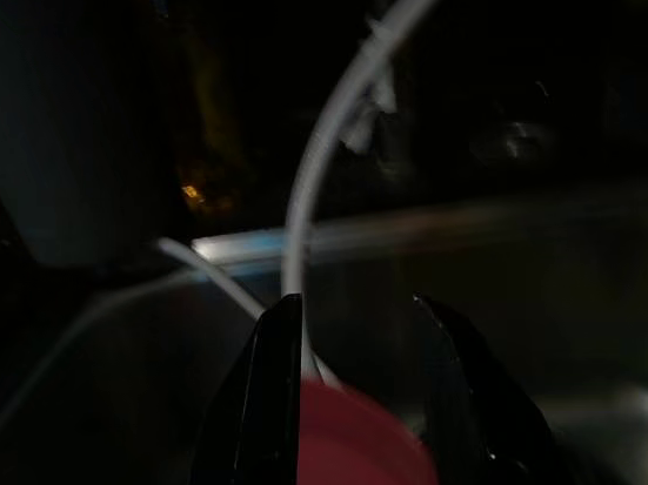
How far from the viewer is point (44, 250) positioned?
1.141 feet

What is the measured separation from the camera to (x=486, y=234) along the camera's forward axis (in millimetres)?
345

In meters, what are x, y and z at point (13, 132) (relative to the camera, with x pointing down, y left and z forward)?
(-0.072, 0.202, 0.301)

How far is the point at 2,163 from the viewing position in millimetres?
310

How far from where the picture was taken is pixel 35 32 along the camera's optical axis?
0.286 metres

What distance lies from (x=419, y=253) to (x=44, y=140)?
0.271m

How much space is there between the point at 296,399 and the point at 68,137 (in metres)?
0.311

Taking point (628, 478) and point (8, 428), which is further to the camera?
point (628, 478)

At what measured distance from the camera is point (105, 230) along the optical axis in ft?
1.169

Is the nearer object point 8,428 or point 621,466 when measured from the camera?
point 8,428

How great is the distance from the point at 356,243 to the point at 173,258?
0.497ft

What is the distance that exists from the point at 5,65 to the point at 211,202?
173mm

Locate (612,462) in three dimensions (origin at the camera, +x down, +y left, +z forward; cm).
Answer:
(16.8, -22.0, 36.4)

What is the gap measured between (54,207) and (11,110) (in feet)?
0.231

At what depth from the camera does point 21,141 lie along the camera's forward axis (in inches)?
12.02

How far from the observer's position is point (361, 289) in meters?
0.361

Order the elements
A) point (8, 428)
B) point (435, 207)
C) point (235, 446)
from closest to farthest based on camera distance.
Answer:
point (235, 446) < point (8, 428) < point (435, 207)

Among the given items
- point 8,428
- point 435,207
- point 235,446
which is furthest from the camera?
point 435,207

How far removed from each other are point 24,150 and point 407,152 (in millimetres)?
284

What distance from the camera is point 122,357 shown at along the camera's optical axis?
1.225ft

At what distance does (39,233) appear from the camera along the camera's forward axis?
34.1cm

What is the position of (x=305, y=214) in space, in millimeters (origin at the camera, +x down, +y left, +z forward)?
(-18, 12, 292)
